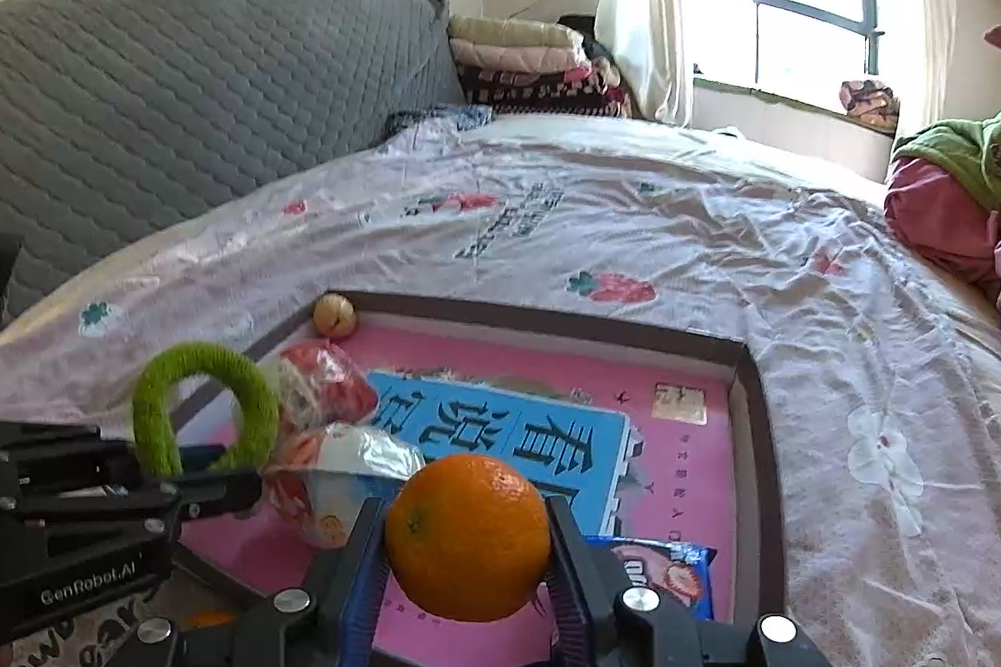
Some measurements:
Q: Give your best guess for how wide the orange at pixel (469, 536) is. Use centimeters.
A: about 3.7 cm
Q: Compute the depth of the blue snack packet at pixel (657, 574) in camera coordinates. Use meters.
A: about 0.142 m
